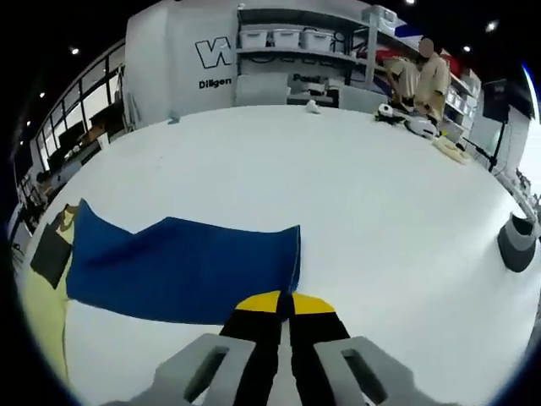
Which is closer: pixel 223,143, the blue sleeve at 186,266?
Answer:
The blue sleeve at 186,266
Please tell me the depth of pixel 385,159 as seen from the camera.
Answer:
~14.6 inches
Which of pixel 321,165 and pixel 226,111 is at the front, depth-wise?
Answer:
Pixel 321,165
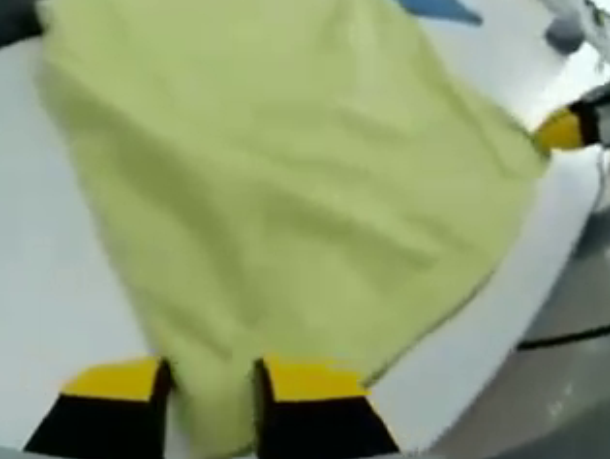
Which is closer: the yellow long-sleeved shirt at 260,122, pixel 49,188?
Answer:
Pixel 49,188
Please tell me the depth of pixel 107,186 as seen from the camera.
Answer:
~6.0 inches
Which of pixel 55,231 and pixel 438,405 is at the front, depth-wise?
Answer:
Pixel 55,231
